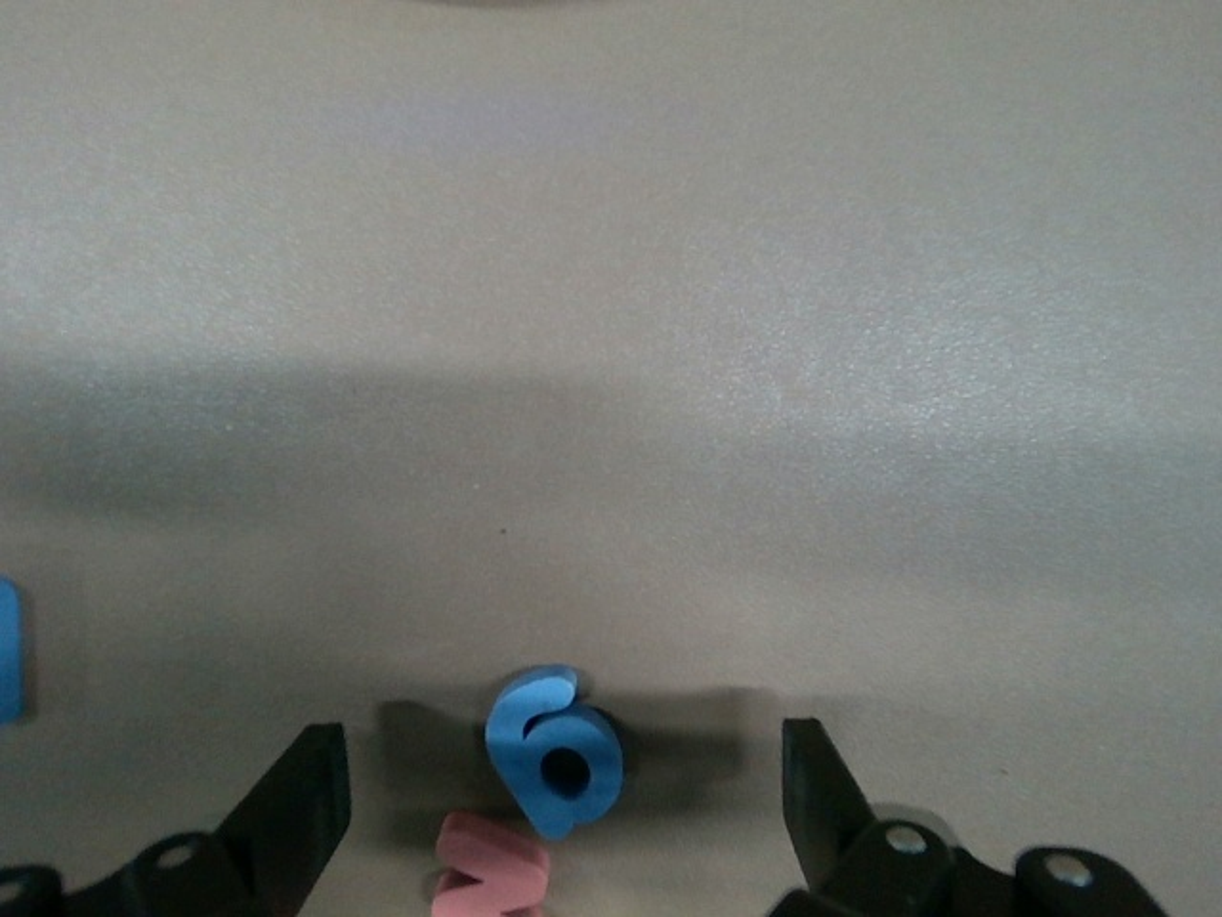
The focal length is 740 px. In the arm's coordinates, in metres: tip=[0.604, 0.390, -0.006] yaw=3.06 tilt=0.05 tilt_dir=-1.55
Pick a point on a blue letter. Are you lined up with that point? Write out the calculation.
Blue letter: at (554, 751)
Where the gripper would land: (566, 730)
Offset right in the image: about -0.002 m
Offset up in the image: about -0.001 m
Image right, in the arm's axes = (cos(yaw), sin(yaw)) = (cos(3.06), sin(3.06)) = (-0.997, 0.082)
Image up, in the arm's axes = (-sin(yaw), cos(yaw)) = (-0.082, -0.997)
Move = offset right * image right + offset up * image up = -0.002 * (-0.997, 0.082) + (-0.001) * (-0.082, -0.997) = (0.002, 0.001) m
New position = tip + move = (0.604, 0.390) + (0.002, 0.001) = (0.606, 0.391) m
Distance to move = sqrt(0.002^2 + 0.001^2) = 0.002 m
Lined up (within 0.02 m)? 0.002 < 0.02, so yes
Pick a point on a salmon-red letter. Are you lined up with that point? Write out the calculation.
Salmon-red letter: at (487, 870)
Where the gripper would land: (566, 730)
Offset right in the image: about -0.017 m
Offset up in the image: about -0.025 m
Image right, in the arm's axes = (cos(yaw), sin(yaw)) = (cos(3.06), sin(3.06)) = (-0.997, 0.082)
Image up, in the arm's axes = (-sin(yaw), cos(yaw)) = (-0.082, -0.997)
Move = offset right * image right + offset up * image up = -0.017 * (-0.997, 0.082) + (-0.025) * (-0.082, -0.997) = (0.019, 0.024) m
New position = tip + move = (0.604, 0.390) + (0.019, 0.024) = (0.623, 0.414) m
Distance to move = sqrt(0.019^2 + 0.024^2) = 0.031 m
Lined up (within 0.02 m)? 0.031 >= 0.02, so no
